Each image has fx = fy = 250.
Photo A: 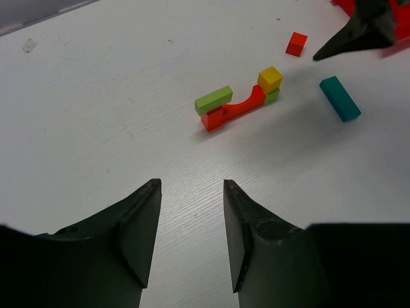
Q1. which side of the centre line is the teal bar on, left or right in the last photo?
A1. right

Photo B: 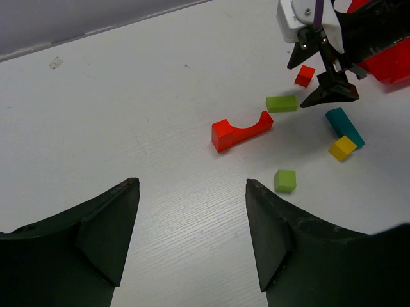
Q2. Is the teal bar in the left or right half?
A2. right

